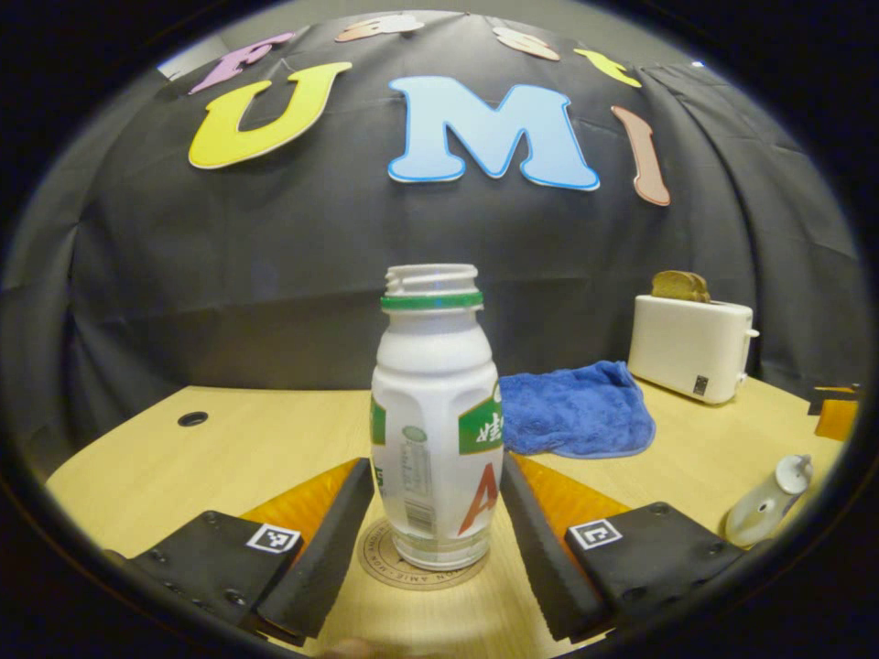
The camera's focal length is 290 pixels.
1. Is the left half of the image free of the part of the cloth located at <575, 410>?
Yes.
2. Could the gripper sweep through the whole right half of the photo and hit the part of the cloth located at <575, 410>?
Yes.
